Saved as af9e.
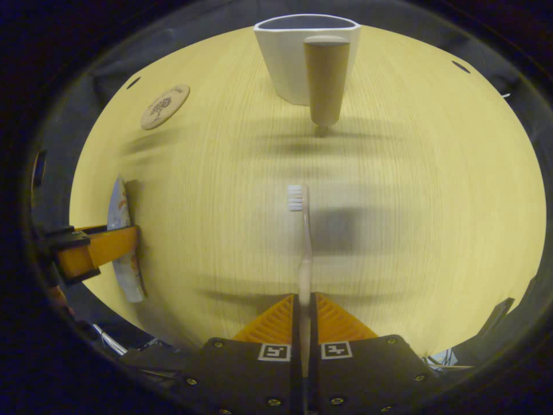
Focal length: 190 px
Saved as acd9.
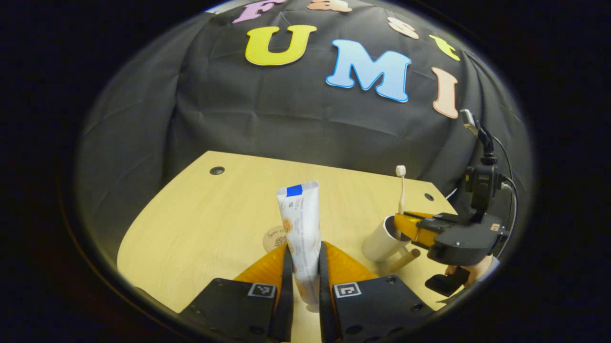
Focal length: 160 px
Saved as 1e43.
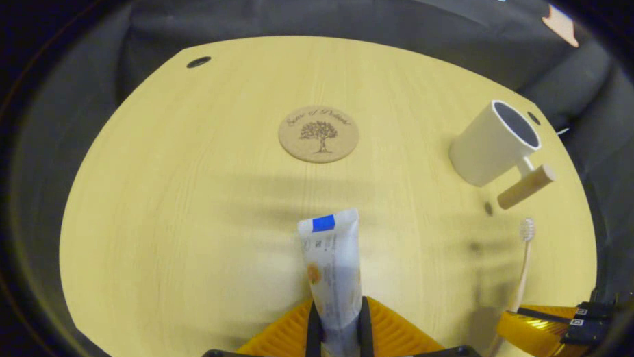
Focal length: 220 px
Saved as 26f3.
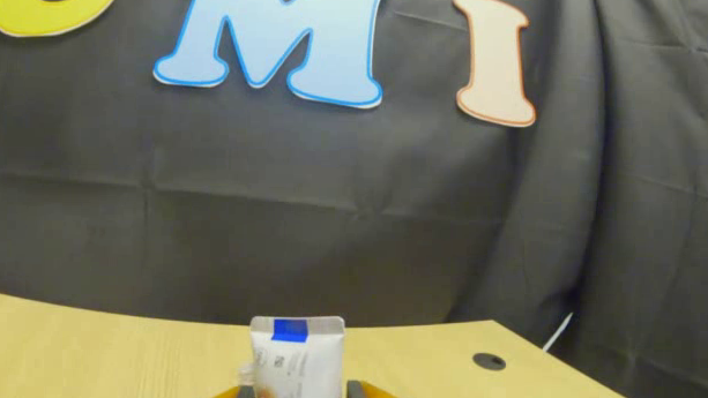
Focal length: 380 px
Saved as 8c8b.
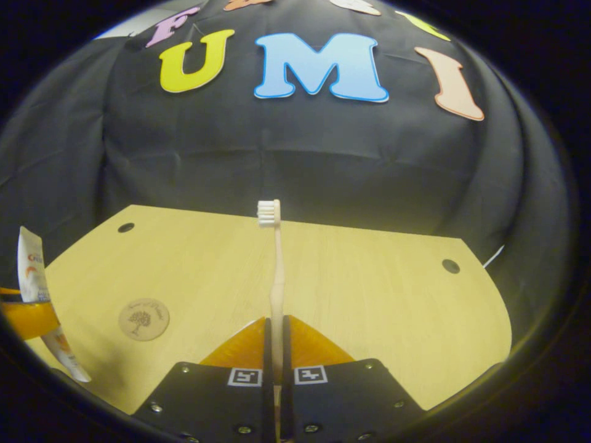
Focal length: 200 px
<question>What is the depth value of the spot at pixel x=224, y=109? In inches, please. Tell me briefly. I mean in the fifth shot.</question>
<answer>About 18.8 inches.</answer>
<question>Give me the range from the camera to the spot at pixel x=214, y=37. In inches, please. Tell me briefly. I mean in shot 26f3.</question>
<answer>Looks like 23.2 inches.</answer>
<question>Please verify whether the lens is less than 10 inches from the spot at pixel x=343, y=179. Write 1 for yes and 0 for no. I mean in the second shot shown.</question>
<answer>0</answer>
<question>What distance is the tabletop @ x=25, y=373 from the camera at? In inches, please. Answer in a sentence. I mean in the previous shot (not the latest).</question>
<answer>I'd say 9.1 inches.</answer>
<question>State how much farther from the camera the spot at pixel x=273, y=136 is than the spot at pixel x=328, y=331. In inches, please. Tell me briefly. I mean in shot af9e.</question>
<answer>Roughly 2.9 inches farther from the camera.</answer>
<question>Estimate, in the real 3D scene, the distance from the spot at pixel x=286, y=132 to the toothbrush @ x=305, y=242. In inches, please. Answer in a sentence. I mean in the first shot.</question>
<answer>My estimate is 4.2 inches.</answer>
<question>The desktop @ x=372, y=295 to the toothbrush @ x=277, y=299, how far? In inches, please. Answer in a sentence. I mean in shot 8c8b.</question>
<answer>It's about 8.8 inches.</answer>
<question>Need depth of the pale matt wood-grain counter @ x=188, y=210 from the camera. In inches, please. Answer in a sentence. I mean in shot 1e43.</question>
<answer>It's 8.1 inches away.</answer>
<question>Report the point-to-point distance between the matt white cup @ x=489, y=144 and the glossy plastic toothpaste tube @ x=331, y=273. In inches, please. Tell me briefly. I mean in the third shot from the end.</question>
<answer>About 9.0 inches apart.</answer>
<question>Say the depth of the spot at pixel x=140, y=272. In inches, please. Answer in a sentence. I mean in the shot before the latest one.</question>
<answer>I'd say 22.8 inches.</answer>
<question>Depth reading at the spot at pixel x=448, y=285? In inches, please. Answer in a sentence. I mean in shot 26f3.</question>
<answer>Its depth is about 31.7 inches.</answer>
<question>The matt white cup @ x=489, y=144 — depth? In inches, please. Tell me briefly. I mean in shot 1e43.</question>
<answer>Close to 7.4 inches.</answer>
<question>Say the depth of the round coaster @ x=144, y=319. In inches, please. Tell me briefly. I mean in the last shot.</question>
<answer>Around 7.6 inches.</answer>
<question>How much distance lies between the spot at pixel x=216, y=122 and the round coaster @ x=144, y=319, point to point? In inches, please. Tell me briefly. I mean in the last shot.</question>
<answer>Roughly 23.3 inches in a straight line.</answer>
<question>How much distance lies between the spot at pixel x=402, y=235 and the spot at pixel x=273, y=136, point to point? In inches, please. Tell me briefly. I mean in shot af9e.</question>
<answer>Roughly 5.7 inches in a straight line.</answer>
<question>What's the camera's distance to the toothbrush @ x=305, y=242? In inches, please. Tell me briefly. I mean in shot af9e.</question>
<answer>Roughly 5.5 inches.</answer>
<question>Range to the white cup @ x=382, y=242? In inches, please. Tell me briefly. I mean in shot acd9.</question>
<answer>About 9.8 inches from the camera.</answer>
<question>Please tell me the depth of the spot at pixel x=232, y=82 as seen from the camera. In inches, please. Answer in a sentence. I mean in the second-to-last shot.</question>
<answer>The depth is 24.0 inches.</answer>
